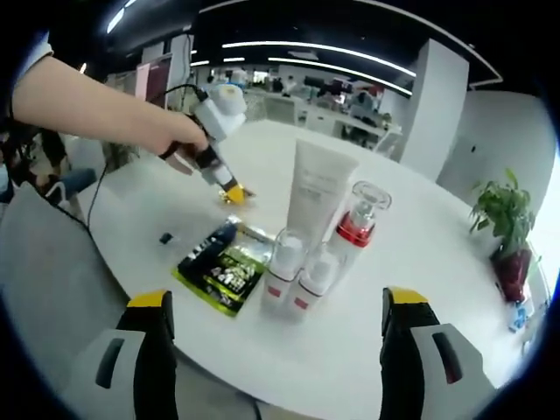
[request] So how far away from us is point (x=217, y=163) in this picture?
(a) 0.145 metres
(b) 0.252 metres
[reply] (b) 0.252 metres
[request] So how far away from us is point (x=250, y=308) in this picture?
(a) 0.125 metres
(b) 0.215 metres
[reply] (b) 0.215 metres
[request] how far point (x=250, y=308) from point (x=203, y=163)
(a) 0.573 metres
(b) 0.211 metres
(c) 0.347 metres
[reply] (b) 0.211 metres
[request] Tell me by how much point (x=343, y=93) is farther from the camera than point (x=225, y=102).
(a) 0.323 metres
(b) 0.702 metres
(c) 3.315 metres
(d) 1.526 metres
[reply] (c) 3.315 metres
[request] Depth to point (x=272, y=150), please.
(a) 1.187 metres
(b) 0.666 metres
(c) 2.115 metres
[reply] (b) 0.666 metres
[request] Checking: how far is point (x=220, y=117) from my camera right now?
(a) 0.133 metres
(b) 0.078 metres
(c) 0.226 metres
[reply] (c) 0.226 metres
